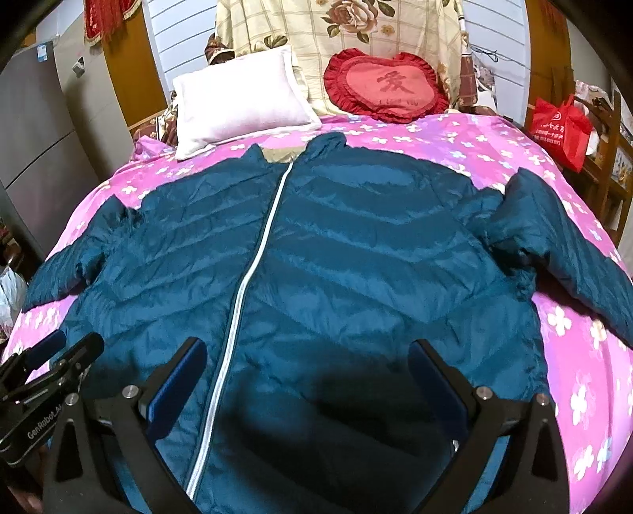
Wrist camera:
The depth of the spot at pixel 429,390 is 8.1 cm.
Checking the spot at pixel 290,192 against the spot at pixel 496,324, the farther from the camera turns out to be the spot at pixel 290,192.
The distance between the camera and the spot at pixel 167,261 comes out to 25.4 cm.
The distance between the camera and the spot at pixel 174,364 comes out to 8.1 cm.
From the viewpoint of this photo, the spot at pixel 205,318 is 19.2 cm away.
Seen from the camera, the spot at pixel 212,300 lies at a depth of 20.5 cm.
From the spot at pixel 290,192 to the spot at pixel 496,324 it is 28.1 cm.
